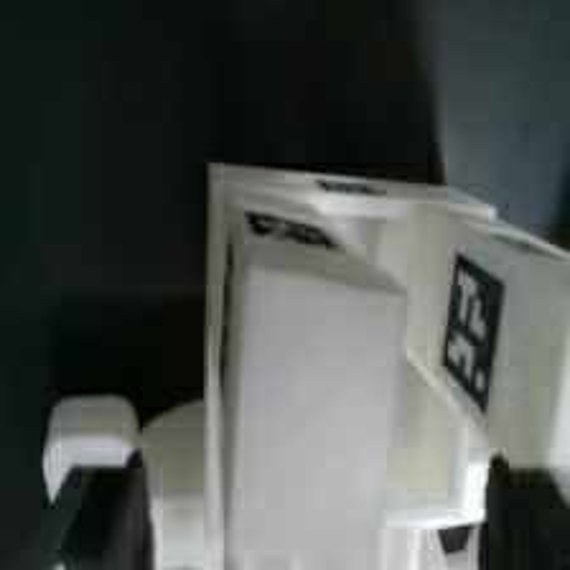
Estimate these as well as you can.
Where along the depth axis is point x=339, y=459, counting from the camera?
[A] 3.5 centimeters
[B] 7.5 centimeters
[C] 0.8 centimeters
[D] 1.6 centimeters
[B]
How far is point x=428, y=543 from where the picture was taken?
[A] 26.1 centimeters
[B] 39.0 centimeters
[A]
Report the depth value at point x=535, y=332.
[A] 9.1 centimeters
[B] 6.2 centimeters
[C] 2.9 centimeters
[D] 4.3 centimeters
[A]
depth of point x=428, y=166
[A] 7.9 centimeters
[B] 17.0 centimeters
[B]
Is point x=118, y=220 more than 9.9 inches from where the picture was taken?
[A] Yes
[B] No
[B]
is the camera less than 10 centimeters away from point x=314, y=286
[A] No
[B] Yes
[B]
